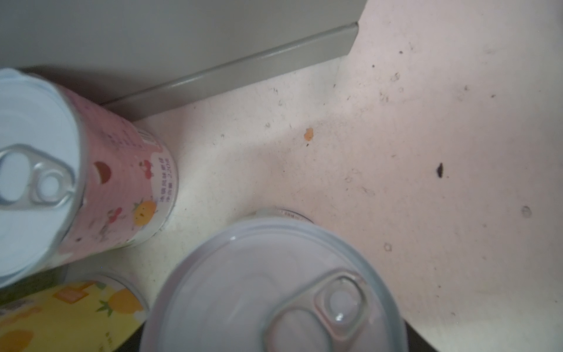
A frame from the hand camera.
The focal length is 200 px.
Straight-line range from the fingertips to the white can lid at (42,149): 103 millimetres.
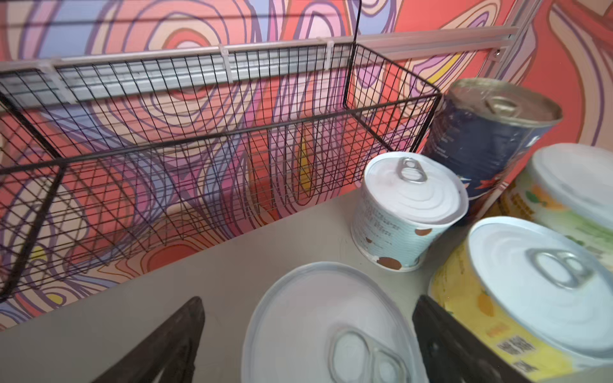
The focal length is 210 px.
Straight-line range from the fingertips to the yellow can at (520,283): 116 millimetres.
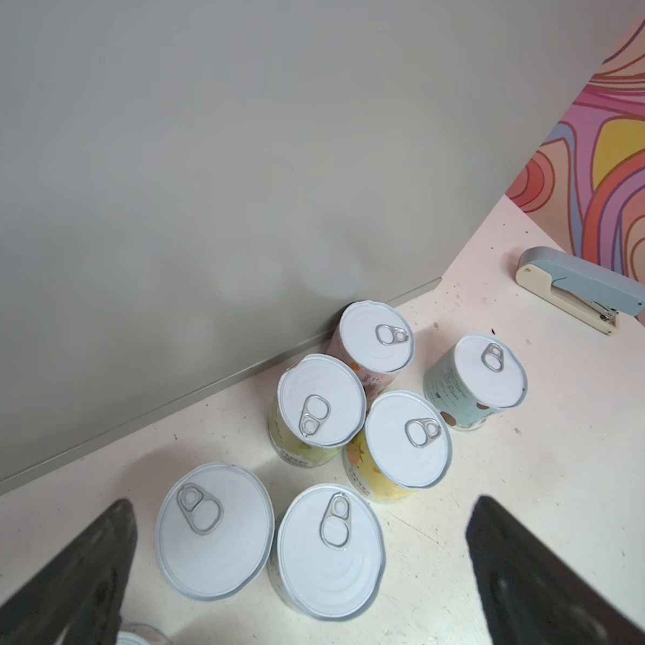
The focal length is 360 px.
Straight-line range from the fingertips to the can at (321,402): 202 millimetres.
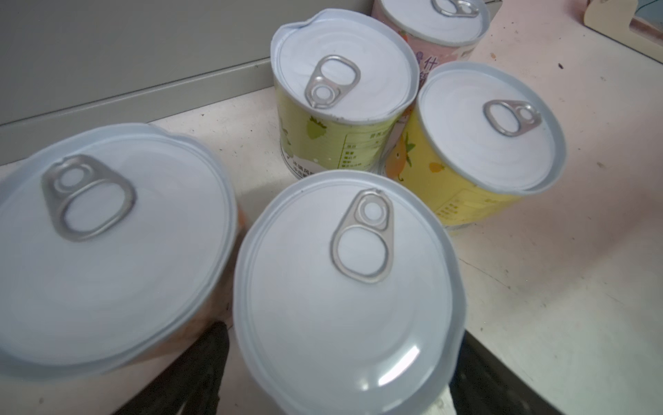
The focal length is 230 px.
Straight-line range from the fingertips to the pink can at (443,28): 173 millimetres.
